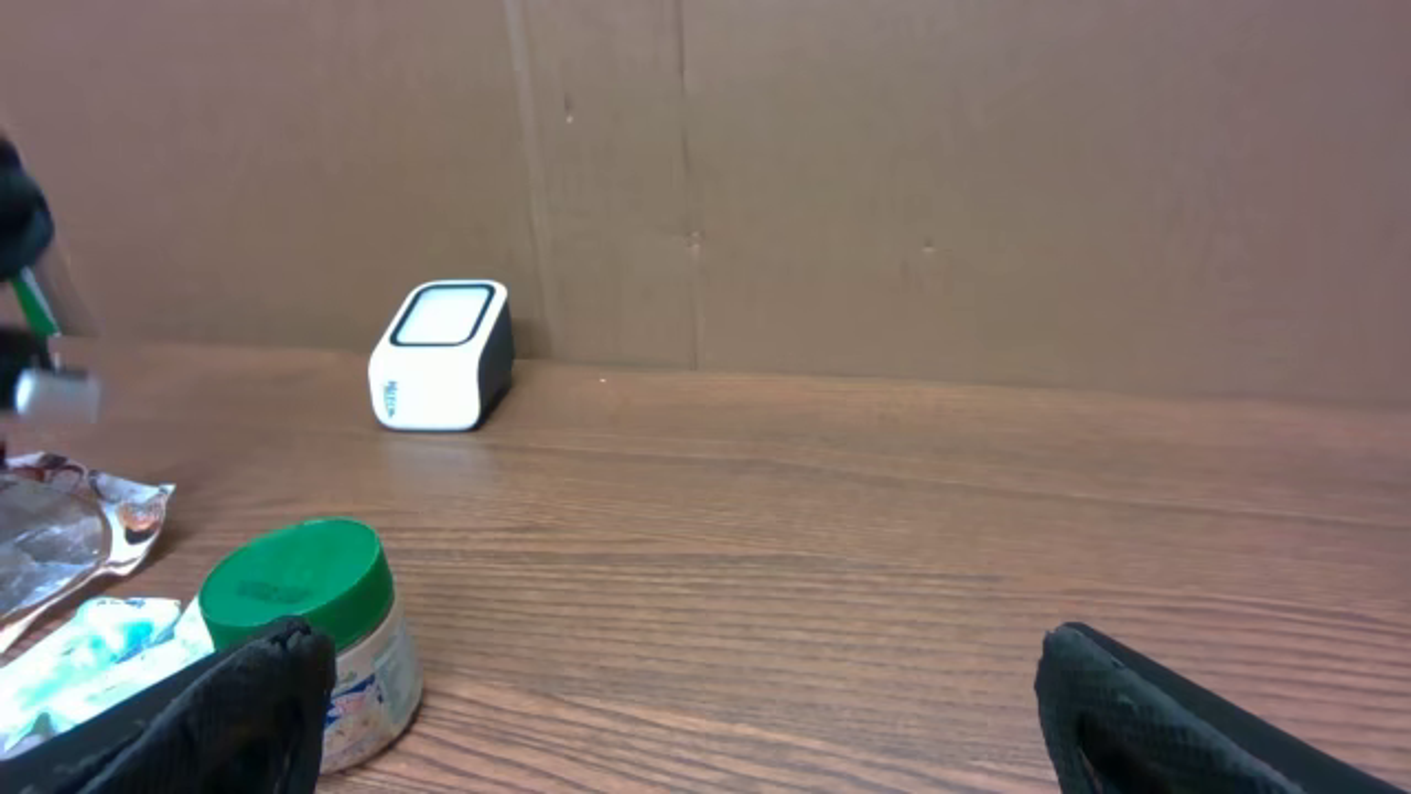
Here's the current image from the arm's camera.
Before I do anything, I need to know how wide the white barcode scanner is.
109 millimetres
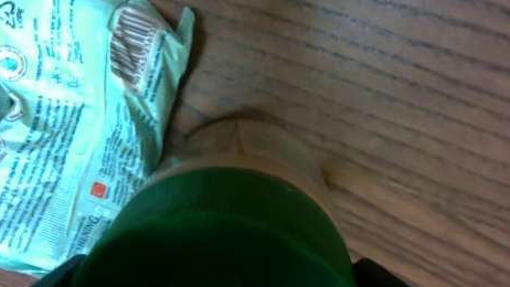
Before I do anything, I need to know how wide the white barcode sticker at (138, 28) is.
13 millimetres
